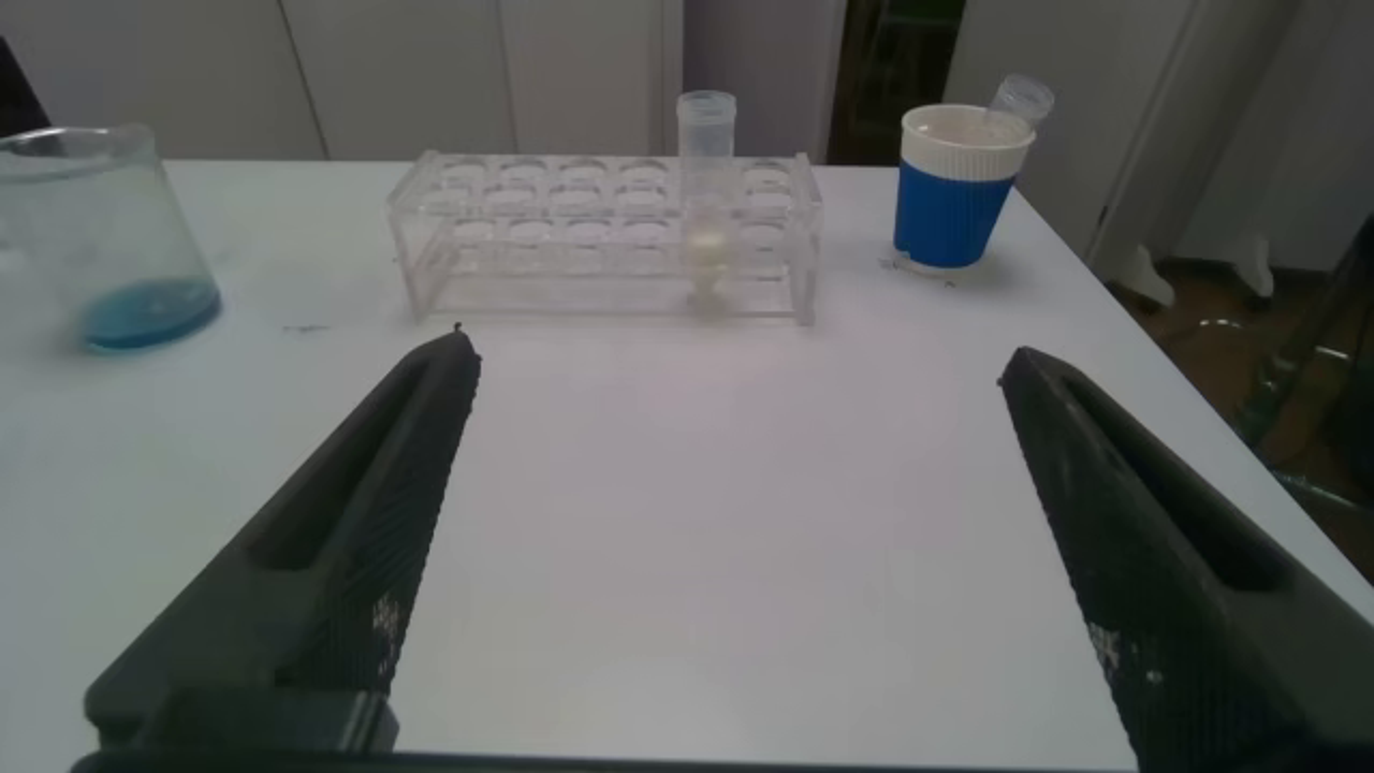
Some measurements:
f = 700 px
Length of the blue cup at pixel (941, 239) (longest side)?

Around 10.2 centimetres, longest side.

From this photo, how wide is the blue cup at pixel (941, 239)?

Around 6.3 centimetres across.

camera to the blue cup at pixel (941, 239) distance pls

It's 44.2 centimetres away.

